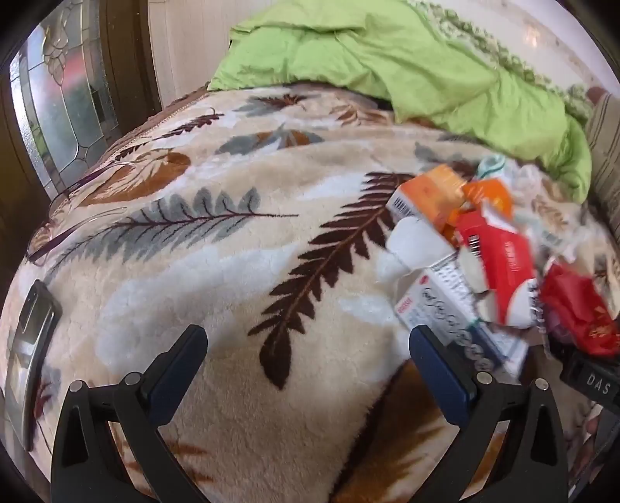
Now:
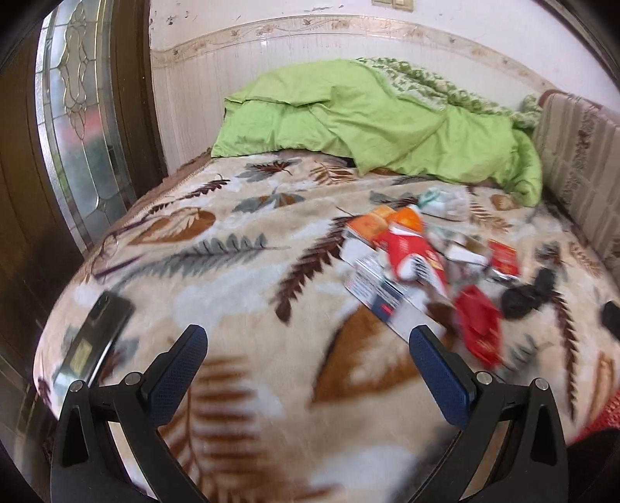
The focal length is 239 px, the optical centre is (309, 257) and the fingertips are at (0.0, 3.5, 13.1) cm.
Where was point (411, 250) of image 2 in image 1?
[521, 267]
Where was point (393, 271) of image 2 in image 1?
[497, 307]
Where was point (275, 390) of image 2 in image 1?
out of view
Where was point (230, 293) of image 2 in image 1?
[182, 306]
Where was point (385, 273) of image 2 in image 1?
[480, 307]
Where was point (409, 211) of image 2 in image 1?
[498, 186]
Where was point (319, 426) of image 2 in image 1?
out of view
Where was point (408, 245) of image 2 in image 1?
[514, 253]
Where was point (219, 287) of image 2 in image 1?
[168, 288]
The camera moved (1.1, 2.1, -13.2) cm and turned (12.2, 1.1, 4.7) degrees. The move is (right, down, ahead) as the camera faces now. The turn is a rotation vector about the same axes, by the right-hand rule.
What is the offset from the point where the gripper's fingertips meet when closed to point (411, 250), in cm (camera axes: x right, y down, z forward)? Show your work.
Same point in image 1: (521, 267)
Lens distortion: too large to triangulate
Estimated depth ≈ 22.1 cm
Right of the camera ≈ 10.1 cm
Down from the camera ≈ -0.7 cm
Offset = (right, down, depth) - fingertips = (10.1, -0.7, 22.1) - (0.0, 3.5, 13.1) = (10.1, -4.2, 9.0) cm
Between the fingers? no
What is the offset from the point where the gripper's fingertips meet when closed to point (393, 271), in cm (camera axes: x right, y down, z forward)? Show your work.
Same point in image 1: (497, 307)
Lens distortion: too large to triangulate
Estimated depth ≈ 21.6 cm
Right of the camera ≈ 8.0 cm
Down from the camera ≈ 1.2 cm
Offset = (right, down, depth) - fingertips = (8.0, 1.2, 21.6) - (0.0, 3.5, 13.1) = (8.0, -2.3, 8.5) cm
Between the fingers? no
